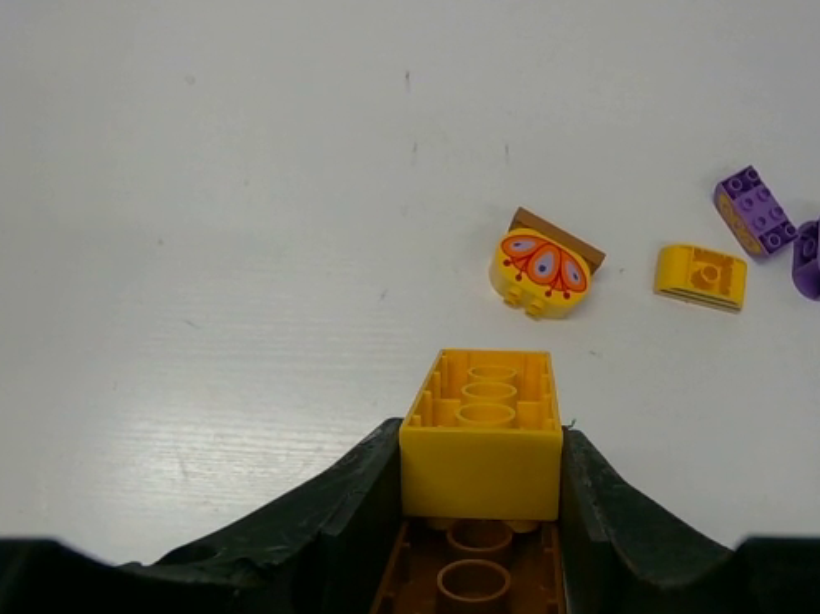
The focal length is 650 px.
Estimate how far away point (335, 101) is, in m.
0.44
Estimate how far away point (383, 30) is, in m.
0.46
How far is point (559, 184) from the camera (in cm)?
45.4
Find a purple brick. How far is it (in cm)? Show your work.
Position in the image: (746, 202)
Edges: (728, 177), (777, 251)
Size in the image = √((777 − 728)² + (251 − 177)²) = 89 px
Actual size ≈ 6.3 cm
Distance from the camera = focal length × actual size ÷ size in the image = 650 × 6.3 ÷ 89 = 46.0 cm
